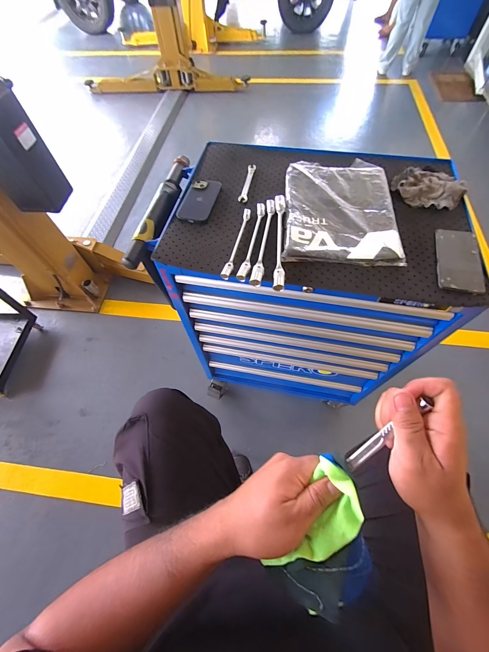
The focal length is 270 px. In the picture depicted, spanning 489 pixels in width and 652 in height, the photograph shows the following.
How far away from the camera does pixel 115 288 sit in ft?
6.07

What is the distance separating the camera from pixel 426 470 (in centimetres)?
22.3

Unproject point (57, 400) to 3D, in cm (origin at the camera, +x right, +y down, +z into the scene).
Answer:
(-98.6, 39.1, 142.0)

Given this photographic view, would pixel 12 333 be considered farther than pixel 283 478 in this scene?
Yes

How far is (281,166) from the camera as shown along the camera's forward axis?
736 millimetres

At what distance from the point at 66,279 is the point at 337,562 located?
1848 millimetres

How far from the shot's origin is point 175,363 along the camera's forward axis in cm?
147.6

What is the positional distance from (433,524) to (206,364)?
89.4cm

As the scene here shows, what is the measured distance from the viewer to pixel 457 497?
0.23 metres

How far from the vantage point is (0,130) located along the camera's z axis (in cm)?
88.1

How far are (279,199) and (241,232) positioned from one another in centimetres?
13.5

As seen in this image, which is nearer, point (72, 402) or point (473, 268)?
point (473, 268)

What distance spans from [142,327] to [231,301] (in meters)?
1.02

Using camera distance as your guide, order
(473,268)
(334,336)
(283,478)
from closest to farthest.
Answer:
(283,478) → (473,268) → (334,336)

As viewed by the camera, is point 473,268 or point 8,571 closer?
point 473,268

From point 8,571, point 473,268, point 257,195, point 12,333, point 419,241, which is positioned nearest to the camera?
point 473,268

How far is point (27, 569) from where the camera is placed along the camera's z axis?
1.12m

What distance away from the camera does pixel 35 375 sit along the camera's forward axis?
157.7cm

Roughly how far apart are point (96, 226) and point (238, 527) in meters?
2.29

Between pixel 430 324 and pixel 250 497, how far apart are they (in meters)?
0.58

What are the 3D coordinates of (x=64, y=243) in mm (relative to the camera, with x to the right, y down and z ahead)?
(-1013, -466, 1518)

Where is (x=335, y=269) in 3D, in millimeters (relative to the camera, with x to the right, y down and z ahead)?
(185, -115, 552)

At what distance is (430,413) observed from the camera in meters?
0.24
